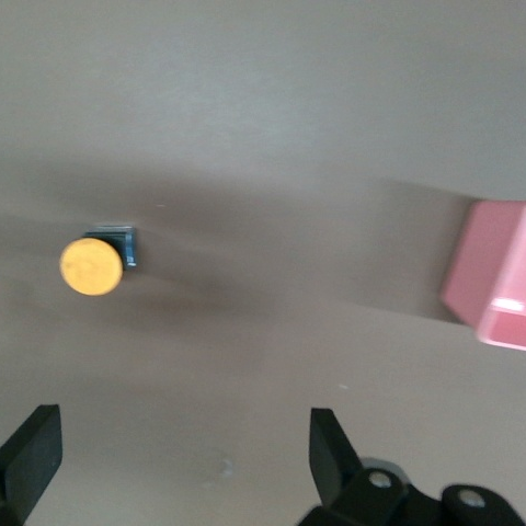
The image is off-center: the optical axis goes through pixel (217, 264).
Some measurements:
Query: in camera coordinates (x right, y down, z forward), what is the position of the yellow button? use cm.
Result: [-8.4, 0.1, 28.1]
